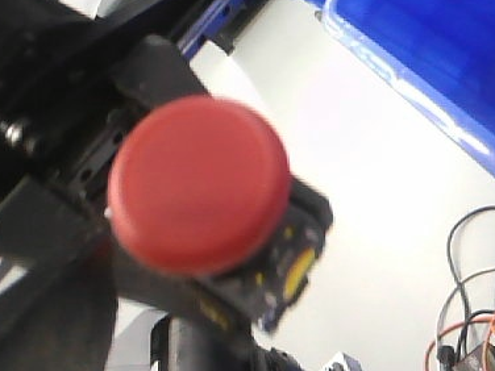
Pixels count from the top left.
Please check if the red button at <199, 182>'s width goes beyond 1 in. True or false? True.
